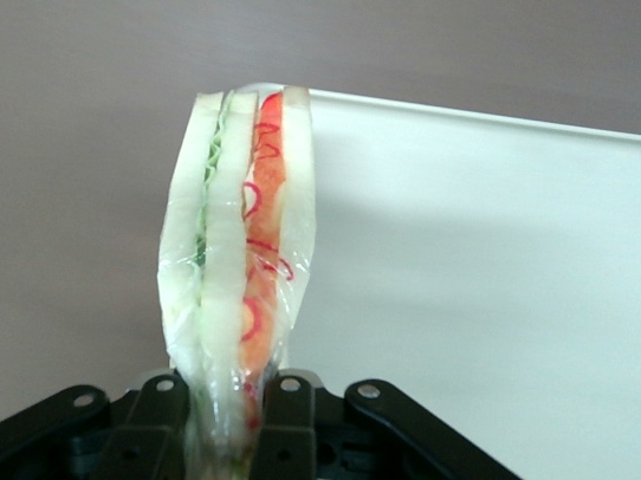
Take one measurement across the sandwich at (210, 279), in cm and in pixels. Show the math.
Actual span ≈ 4.4 cm
Endpoints: (157, 273), (305, 290)
Apparent span = √((305 - 157)² + (290 - 273)²) = 149 px
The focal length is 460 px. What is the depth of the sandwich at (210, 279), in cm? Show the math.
Depth = focal length × actual span / apparent span = 460 × 4.4 / 149 = 13.6 cm
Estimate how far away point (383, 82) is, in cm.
27.9
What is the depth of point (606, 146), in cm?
27.5
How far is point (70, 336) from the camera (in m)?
0.321
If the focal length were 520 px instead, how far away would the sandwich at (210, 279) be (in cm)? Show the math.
Depth = focal length × actual span / apparent span = 520 × 4.4 / 149 = 15.4 cm
